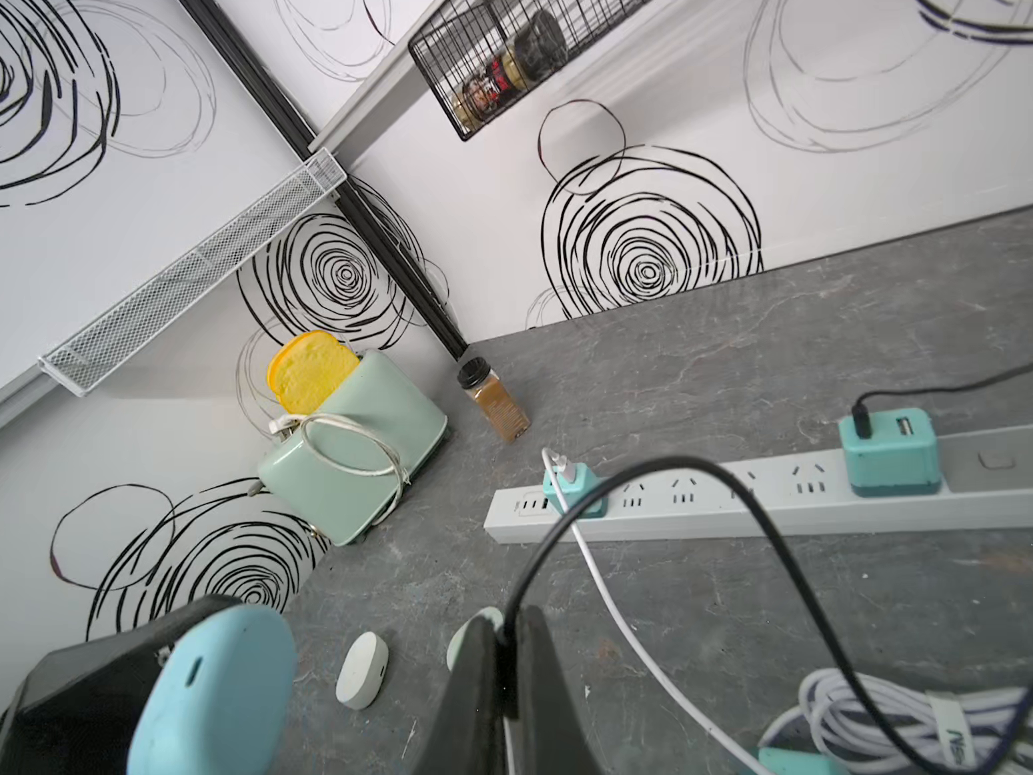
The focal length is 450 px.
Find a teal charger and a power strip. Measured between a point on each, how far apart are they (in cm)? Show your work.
Teal charger: at (891, 462), depth ≈ 27.6 cm
Power strip: at (1029, 479), depth ≈ 25.8 cm
Difference in the image plane ≈ 6.4 cm
Depth difference = 27.6 - 25.8 = 1.8 cm
Total distance = sqrt(difference in the image plane^2 + depth difference^2) = sqrt(6.4^2 + 1.8^2) = 6.6 cm
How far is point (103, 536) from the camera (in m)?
0.552
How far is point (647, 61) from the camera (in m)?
0.512
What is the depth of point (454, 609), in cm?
47.6
